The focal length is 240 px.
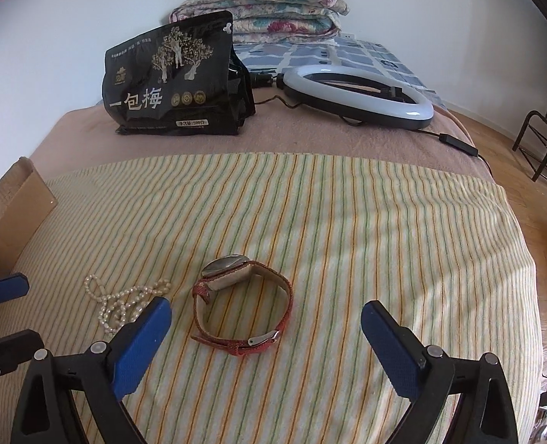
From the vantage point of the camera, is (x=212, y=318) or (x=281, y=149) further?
(x=281, y=149)

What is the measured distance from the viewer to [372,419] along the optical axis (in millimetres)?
90

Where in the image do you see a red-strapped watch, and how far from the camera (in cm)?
[241, 302], 14.1 cm

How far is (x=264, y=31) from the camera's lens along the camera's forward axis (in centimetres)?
73.9

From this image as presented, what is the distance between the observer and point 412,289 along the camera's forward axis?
0.136 m

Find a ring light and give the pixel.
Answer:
(358,92)

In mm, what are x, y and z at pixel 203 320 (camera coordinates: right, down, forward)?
(-43, 61, 134)

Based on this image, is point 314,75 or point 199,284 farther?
point 314,75

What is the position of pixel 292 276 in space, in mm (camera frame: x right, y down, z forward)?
(12, 35, 149)

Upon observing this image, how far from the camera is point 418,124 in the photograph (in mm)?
258

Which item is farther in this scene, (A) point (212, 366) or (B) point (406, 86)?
(B) point (406, 86)

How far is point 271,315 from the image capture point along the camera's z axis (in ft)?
0.444

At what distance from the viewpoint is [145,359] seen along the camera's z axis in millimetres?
72

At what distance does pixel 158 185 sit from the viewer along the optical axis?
8.35 inches

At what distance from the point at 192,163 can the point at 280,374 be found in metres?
0.207

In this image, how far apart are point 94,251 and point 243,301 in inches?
5.81

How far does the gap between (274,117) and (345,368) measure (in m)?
0.286

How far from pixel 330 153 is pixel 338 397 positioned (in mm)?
216

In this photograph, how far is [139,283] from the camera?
14.9cm

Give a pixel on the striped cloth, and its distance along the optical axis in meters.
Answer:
[339, 214], 0.177 meters
